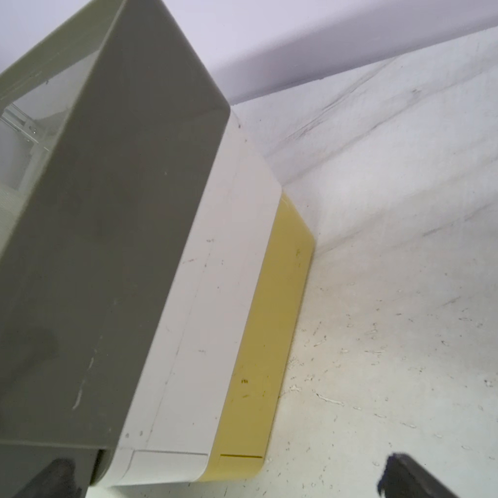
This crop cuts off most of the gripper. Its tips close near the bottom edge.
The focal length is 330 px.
Along its own axes, the gripper should go toward the olive drawer near 47,253 by 61 mm to the left and 47 mm up.
